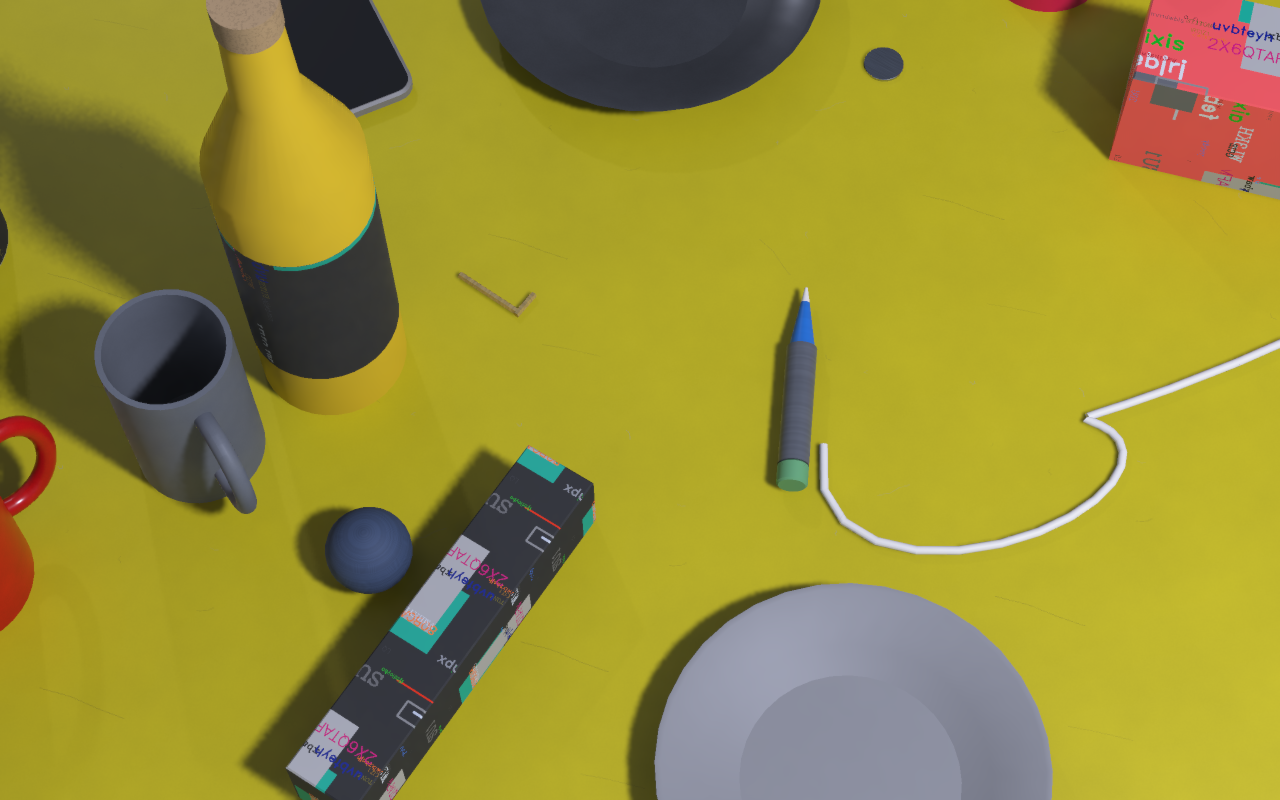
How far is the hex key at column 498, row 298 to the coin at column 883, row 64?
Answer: Approximately 10 inches.
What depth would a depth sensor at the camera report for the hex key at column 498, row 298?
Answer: Approximately 49 inches.
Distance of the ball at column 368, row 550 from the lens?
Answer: Approximately 45 inches.
